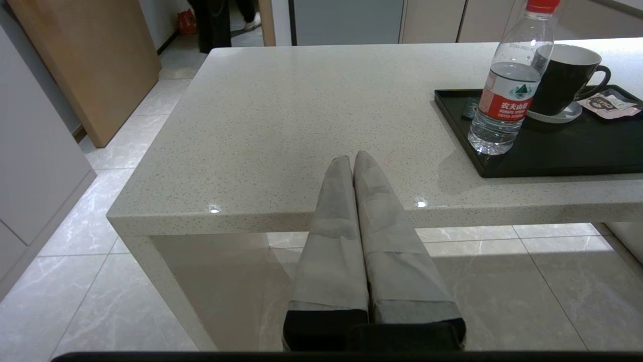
camera depth of the surface at <164, 328> (meters) ... 1.26
3D dist the surface at <533, 119> to the surface at <50, 29> (meters) ... 2.28
the surface at <87, 34> z-depth (meters) ... 2.03
Euclidean distance the surface at <55, 338> to the surface at <87, 34> (meters) ... 1.79
depth to the surface at <504, 96> (meters) ... 0.44
depth at the surface at <50, 29> (meters) ... 1.73
